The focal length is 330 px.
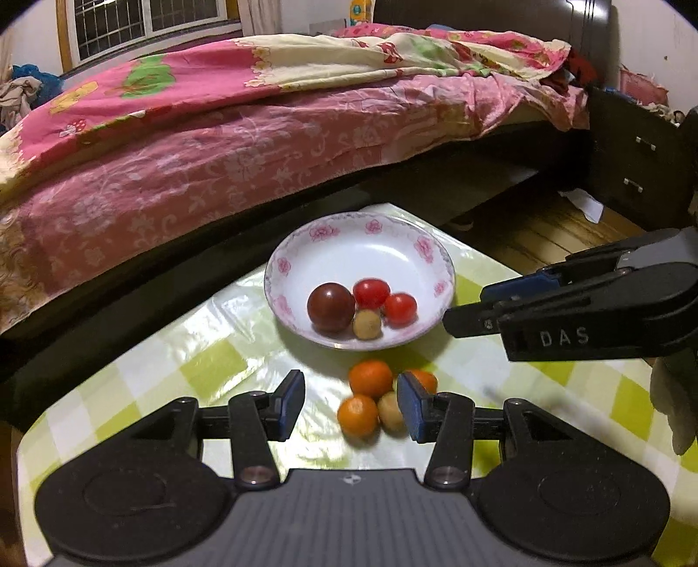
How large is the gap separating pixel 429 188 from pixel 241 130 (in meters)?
0.314

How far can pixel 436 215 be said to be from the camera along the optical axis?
546 millimetres

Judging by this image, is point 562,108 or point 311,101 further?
point 562,108

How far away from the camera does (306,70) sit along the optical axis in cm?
33.4

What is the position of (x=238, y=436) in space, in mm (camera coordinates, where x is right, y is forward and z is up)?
(-30, 77, -35)

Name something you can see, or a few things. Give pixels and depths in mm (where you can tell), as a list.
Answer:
- pink floral cover (261, 144): 297 mm
- dark tomato (331, 307): 268 mm
- dark drawer cabinet (632, 165)
- white floral plate (410, 248): 344 mm
- small tan fruit (366, 324): 267 mm

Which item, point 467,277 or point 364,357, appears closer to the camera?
point 364,357

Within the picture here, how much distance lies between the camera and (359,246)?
35.8 centimetres

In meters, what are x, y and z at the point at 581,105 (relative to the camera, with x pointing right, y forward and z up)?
(0.845, 0.796, 0.721)

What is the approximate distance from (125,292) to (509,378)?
367mm

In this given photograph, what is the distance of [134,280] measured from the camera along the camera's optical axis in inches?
10.65

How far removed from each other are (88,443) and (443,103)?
611 millimetres

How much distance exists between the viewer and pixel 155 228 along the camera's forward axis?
0.262m

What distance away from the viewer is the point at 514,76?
682mm

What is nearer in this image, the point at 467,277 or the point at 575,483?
the point at 575,483

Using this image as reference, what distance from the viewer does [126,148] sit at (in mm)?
232

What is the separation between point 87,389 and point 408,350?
0.320 meters

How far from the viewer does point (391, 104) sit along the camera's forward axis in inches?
14.59
